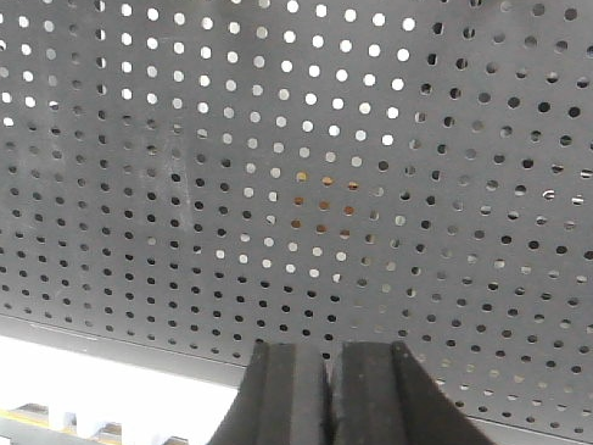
Compute the depth of point [384, 128] in camera coordinates.
(1) 19.7 in
(2) 9.4 in
(3) 13.6 in
(4) 28.4 in
3
Let me know the depth of point [525, 78].
(1) 21.1 in
(2) 35.2 in
(3) 12.6 in
(4) 7.5 in
3
Please tell me the depth of point [580, 285] as seen from the camera.
(1) 146.8 in
(2) 30.8 in
(3) 14.1 in
(4) 67.2 in
3
If I drew a straight line from point [384, 128] to point [580, 285], how long would it be?
(1) 6.0 in
(2) 3.2 in
(3) 20.9 in
(4) 11.2 in
1
Estimate how far from the lens point [521, 310] is.
(1) 9.8 in
(2) 14.7 in
2
Not the pixel distance, the real one: how far is point [521, 310] from point [4, 28]?
(1) 7.2 in
(2) 14.2 in
2
Are the camera and point [479, 259] separated by more than 7 in?
(1) No
(2) Yes
2
